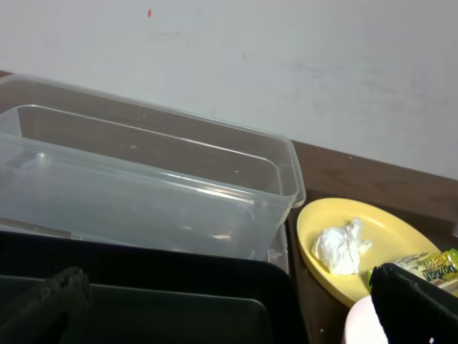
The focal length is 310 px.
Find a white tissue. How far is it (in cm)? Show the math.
Location: (339, 247)
Opposite edges: (334, 227), (351, 274)
Size in the image = sqrt((351 - 334)**2 + (274 - 227)**2) = 50 px
True size ~ 5.1 cm
Distance from the camera = focal length * true size / size in the image = 310 * 5.1 / 50 = 31.6 cm
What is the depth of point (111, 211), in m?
0.281
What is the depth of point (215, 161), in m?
0.375
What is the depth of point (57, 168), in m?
0.256
